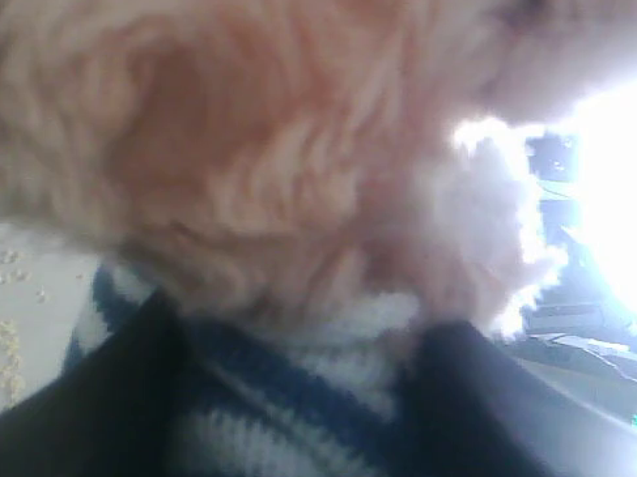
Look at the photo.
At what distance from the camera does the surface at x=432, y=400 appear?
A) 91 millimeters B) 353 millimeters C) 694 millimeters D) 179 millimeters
A)
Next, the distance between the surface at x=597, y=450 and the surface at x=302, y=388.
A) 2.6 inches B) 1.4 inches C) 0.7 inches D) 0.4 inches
B)
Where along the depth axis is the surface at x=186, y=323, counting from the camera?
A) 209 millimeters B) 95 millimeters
B)
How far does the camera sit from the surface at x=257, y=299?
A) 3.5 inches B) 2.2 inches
A)
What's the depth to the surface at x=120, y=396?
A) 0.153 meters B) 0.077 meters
B)
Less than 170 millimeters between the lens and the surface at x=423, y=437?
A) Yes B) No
A)
